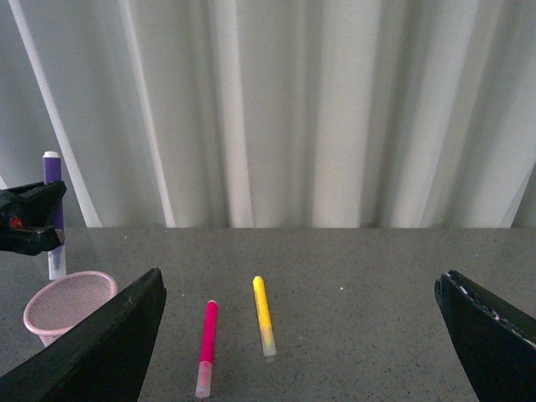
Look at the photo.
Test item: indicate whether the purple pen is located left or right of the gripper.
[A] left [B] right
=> A
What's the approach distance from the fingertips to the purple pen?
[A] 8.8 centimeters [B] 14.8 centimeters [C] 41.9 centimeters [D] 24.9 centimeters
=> D
